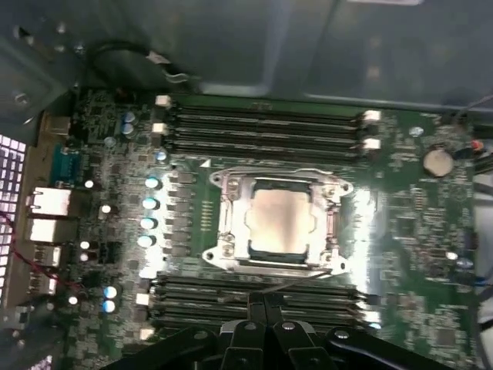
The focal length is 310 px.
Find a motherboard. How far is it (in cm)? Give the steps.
Location: (225, 196)
Edge pixels: (77, 229), (471, 229)
Apparent span = 471 − 77 = 394 px
Physical span ≈ 29.0 cm
Depth = focal length × physical span ÷ apparent span = 310 × 29.0 ÷ 394 = 22.8 cm
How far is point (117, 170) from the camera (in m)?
0.226
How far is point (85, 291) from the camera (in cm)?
21.3
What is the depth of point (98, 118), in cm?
23.2
